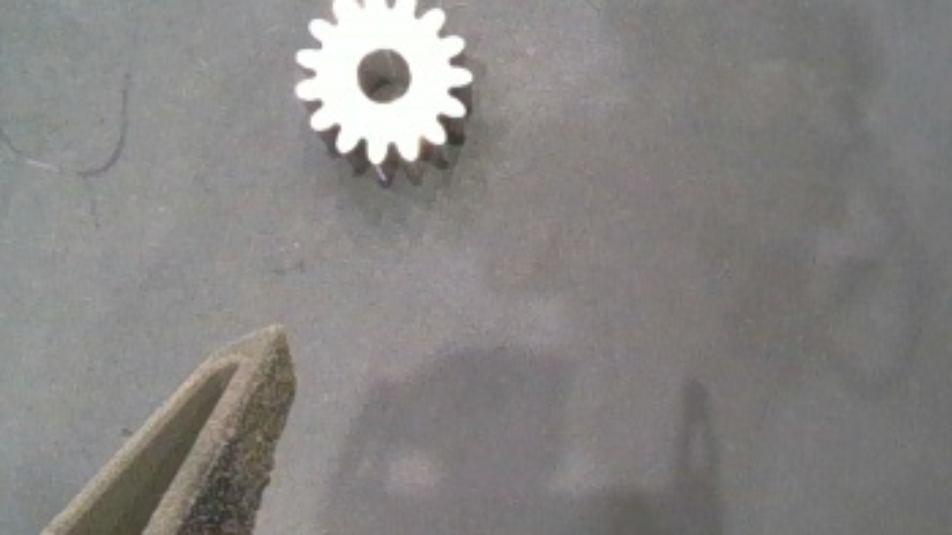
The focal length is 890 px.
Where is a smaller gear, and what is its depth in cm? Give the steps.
Location: (385, 80)
Opposite edges: (322, 20), (444, 128)
Apparent size = sqrt((444 - 322)^2 + (128 - 20)^2) = 163 px
True size: about 4.6 cm
Depth = focal length * true size / apparent size = 890 * 4.6 / 163 = 25.1 cm
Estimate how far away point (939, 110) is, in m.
0.296
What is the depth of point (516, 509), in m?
0.292
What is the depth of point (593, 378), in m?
0.292
